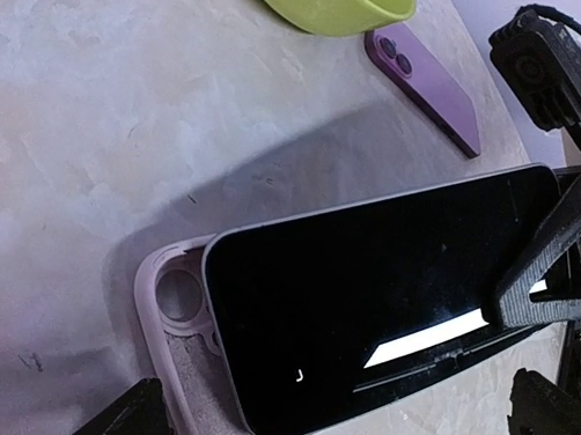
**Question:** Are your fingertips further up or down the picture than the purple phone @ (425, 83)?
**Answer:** down

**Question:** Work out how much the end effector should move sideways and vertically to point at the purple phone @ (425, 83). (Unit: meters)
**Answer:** right: 0.07 metres; up: 0.04 metres

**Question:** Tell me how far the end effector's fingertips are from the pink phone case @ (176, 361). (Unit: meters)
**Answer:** about 0.05 metres

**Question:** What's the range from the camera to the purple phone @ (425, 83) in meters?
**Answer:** about 0.30 metres

